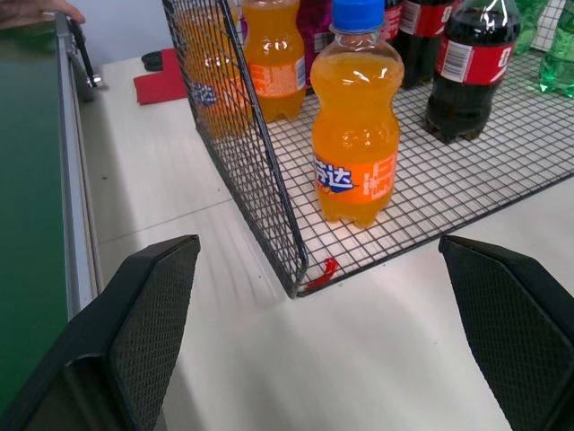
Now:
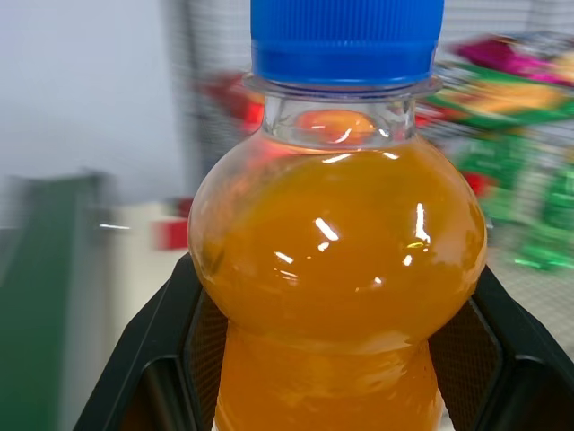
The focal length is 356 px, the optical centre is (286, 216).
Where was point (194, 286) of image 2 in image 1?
on the gripper
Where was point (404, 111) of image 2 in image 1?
moved
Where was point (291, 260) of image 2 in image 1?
out of view
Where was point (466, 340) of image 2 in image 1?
on the gripper
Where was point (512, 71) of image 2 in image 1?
out of view
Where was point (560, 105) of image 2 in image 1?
out of view
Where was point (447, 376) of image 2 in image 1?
on the gripper
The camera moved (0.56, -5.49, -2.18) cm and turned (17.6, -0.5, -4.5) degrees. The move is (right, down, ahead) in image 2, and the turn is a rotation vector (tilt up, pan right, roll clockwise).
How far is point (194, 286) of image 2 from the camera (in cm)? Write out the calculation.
Same point in image 1: it moves with the camera, so can't triangulate
Depth by eye ≈ 7.1 cm
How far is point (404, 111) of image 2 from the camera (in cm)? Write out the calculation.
Same point in image 1: it moved, so can't triangulate
Depth by eye ≈ 6.3 cm
